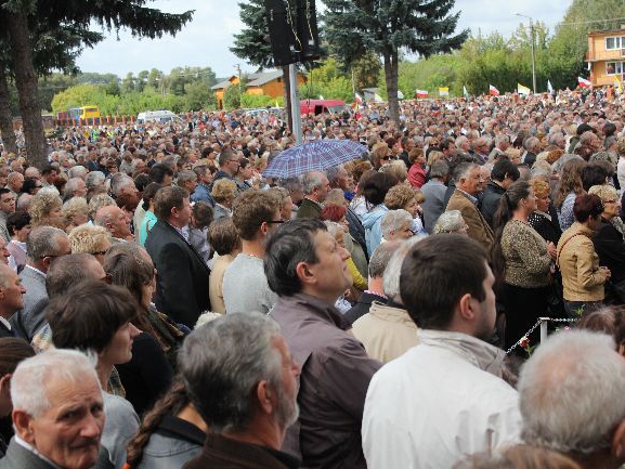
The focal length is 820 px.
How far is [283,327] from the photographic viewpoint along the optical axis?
3293mm

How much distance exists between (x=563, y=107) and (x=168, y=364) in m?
34.3

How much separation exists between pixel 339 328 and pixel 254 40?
30209 millimetres

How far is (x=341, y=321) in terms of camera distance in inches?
133

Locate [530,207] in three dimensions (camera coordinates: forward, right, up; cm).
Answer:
(681, 180, 22)

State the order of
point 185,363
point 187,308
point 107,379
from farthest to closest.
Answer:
point 187,308 > point 107,379 > point 185,363

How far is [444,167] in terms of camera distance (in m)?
9.49

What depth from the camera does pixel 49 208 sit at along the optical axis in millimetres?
7128

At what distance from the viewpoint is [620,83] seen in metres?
45.9

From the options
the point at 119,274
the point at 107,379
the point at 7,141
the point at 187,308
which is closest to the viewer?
the point at 107,379

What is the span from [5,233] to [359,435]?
6617 millimetres

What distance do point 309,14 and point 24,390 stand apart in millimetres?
8848

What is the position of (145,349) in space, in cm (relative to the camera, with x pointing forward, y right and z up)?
(377, -77, -53)

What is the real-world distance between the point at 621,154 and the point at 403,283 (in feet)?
30.0

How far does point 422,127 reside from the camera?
2901cm

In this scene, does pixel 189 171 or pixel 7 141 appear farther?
pixel 7 141

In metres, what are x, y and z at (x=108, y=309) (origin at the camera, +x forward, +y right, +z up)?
(3.30, -0.82, -0.30)

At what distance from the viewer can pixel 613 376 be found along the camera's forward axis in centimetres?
203

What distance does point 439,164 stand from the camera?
9.51 m

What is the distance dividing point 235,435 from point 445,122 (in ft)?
89.3

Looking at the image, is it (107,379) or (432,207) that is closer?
(107,379)

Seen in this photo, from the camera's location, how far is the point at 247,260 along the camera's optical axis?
16.1 ft

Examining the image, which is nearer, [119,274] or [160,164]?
[119,274]
